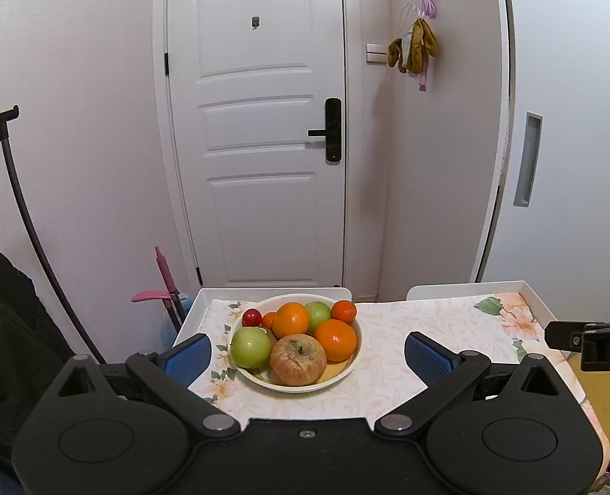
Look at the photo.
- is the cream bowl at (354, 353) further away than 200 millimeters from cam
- Yes
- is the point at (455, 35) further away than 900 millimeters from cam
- No
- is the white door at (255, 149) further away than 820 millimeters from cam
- Yes
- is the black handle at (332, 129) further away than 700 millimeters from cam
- Yes
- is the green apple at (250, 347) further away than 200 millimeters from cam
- Yes
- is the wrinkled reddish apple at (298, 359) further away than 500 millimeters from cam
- No
